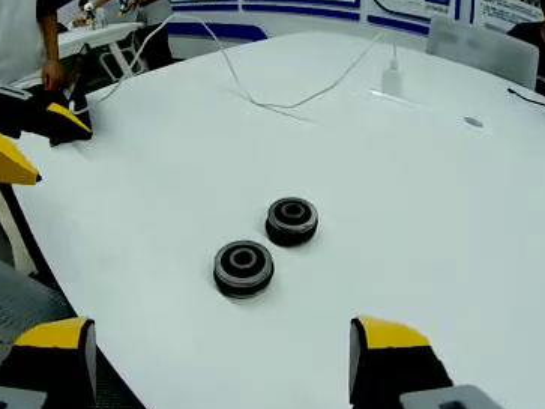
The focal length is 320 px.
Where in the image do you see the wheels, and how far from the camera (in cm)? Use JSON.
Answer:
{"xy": [245, 269], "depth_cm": 21.3}

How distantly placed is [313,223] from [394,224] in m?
0.084

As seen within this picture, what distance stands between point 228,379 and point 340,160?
0.882 ft

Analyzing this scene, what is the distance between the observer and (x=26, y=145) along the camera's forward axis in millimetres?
391

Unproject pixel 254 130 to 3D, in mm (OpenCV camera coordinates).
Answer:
(-23, -100, 419)

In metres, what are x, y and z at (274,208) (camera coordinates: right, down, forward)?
(0.001, 0.003, 0.267)

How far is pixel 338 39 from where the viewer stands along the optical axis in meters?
1.005

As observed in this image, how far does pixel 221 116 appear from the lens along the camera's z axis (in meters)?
0.457

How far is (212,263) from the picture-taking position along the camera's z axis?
240 millimetres

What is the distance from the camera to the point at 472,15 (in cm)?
147.3

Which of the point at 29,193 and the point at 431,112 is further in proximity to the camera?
the point at 431,112

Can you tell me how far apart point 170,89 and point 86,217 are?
37.1 cm

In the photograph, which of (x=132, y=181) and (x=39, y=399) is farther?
(x=132, y=181)

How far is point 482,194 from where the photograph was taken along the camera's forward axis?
316 mm

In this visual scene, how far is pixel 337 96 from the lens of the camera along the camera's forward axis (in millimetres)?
528

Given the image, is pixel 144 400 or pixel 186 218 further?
pixel 186 218

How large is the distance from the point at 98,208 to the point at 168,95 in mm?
319

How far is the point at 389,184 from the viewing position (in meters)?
0.328
